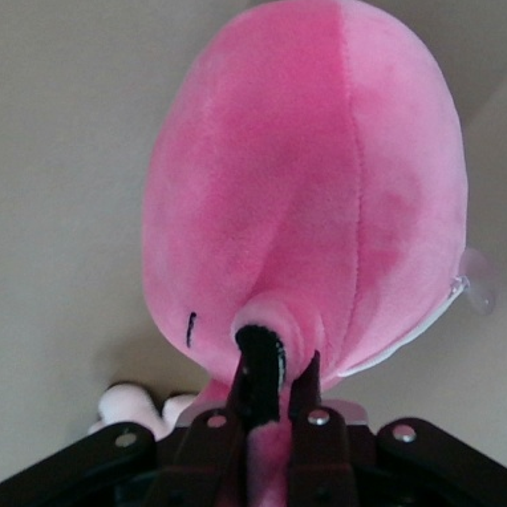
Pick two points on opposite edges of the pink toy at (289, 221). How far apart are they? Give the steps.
Real size: about 12.8 cm
Endpoints: (181, 350), (430, 55)
Apparent size = sqrt((430 - 181)^2 + (350 - 55)^2) = 386 px
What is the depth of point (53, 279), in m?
0.390
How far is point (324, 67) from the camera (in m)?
0.160
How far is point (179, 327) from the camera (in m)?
0.153
